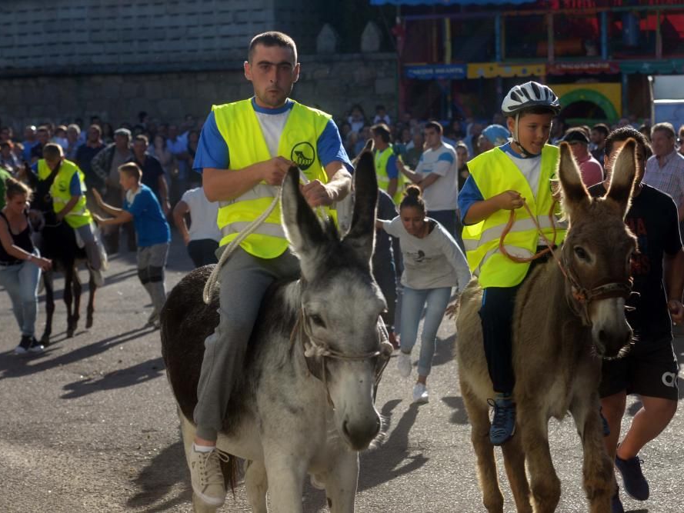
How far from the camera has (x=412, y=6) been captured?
118 feet

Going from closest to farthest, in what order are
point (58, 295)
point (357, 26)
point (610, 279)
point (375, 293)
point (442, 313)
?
point (375, 293) < point (610, 279) < point (442, 313) < point (58, 295) < point (357, 26)

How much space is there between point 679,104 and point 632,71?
14484mm

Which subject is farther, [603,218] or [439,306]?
[439,306]

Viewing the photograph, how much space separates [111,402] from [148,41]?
32980 mm

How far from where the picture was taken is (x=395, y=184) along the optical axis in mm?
17165

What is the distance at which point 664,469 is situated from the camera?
7820 mm

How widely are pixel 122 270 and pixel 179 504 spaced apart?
13.0m

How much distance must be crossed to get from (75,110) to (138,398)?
32.9 metres

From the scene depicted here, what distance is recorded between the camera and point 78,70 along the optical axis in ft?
139

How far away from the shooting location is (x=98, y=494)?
7.74 meters

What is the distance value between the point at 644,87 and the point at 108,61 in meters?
19.3

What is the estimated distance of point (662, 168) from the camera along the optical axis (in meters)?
12.7

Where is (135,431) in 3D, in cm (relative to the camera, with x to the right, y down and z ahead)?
(-155, 132, 945)

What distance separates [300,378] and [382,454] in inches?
147

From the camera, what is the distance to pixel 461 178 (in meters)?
18.7

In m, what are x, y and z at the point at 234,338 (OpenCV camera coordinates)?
(-0.46, 0.35, 5.33)

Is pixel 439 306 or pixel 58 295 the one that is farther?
pixel 58 295

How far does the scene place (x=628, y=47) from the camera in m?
33.6

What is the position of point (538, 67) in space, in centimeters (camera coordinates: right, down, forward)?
(521, -500, 3307)

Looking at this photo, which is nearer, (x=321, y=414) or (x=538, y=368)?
(x=321, y=414)

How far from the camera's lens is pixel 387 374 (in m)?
11.7

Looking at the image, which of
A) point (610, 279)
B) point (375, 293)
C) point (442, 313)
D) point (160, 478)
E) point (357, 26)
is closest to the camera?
point (375, 293)
